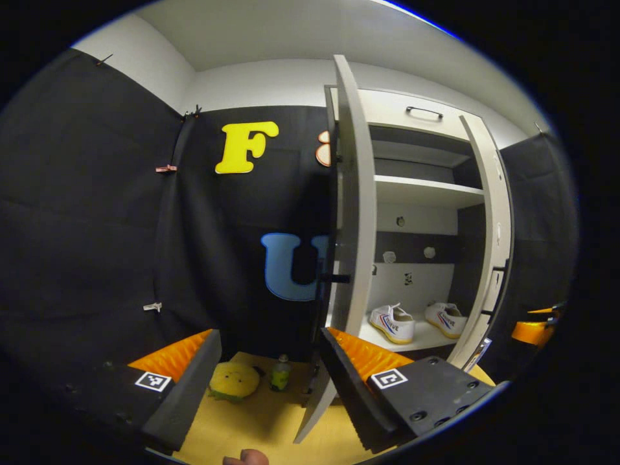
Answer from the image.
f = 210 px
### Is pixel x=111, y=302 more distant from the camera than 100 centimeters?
no

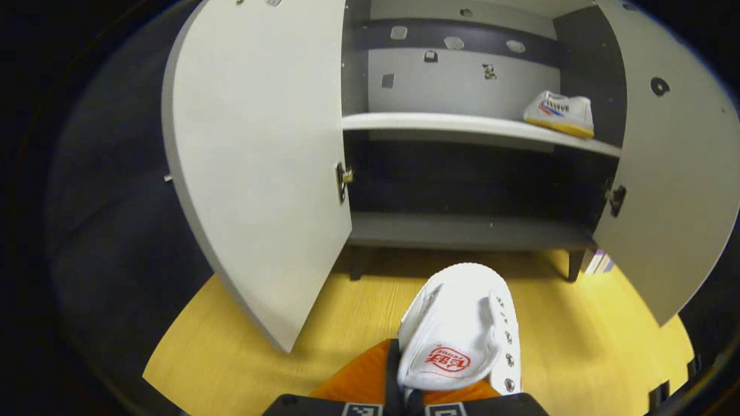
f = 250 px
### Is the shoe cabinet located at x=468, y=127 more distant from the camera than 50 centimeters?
no

